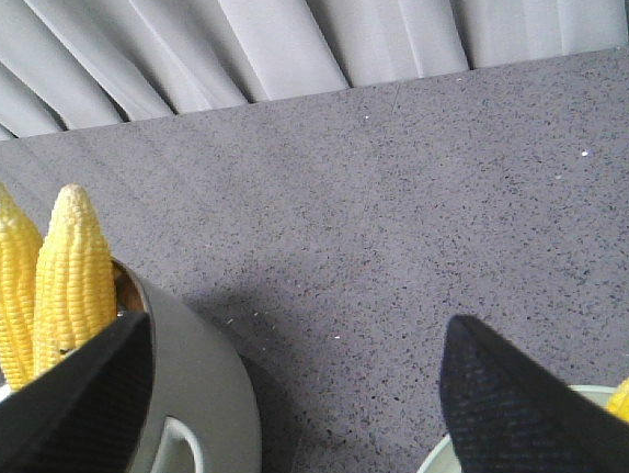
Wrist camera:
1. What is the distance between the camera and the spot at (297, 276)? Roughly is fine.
About 46 cm.
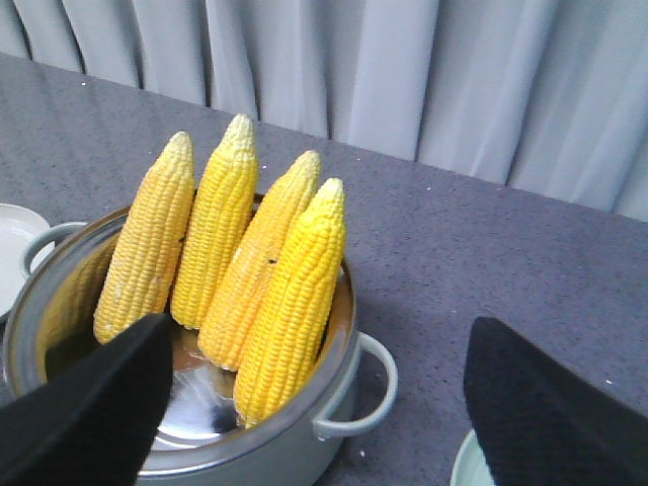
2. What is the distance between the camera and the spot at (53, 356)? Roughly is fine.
About 36 cm.
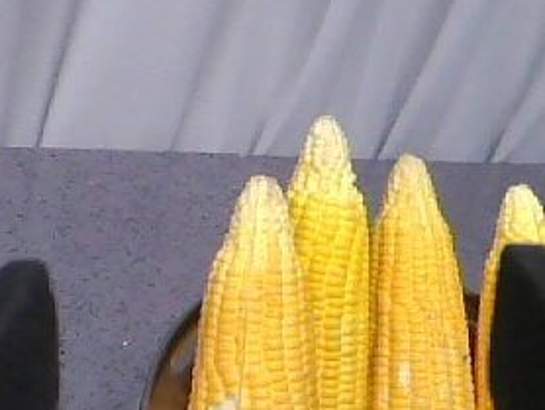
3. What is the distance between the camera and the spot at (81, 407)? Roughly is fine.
About 53 cm.
